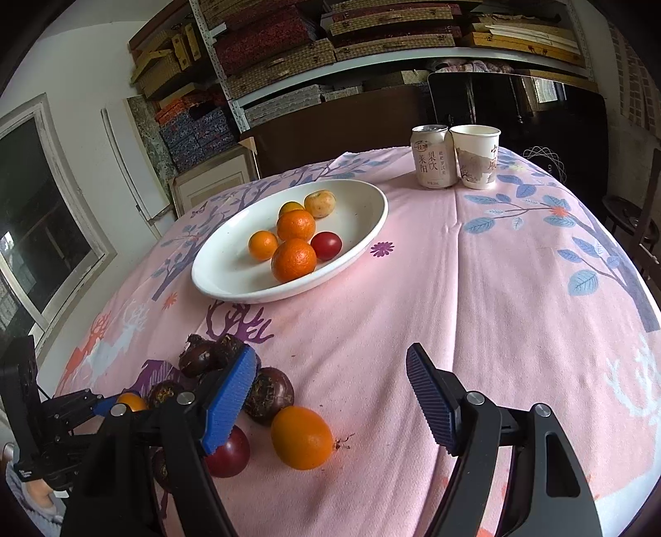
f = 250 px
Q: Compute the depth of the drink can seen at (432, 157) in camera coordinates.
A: About 30.4 cm.
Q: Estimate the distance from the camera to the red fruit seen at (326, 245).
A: About 25.2 cm.
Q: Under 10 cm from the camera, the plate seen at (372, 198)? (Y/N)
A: N.
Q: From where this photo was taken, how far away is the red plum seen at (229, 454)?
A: About 11.9 cm.
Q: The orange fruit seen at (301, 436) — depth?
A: About 11.8 cm.
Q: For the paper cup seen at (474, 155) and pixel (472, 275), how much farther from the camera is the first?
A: About 7.0 cm.
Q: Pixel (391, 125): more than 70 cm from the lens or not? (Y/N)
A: Y.
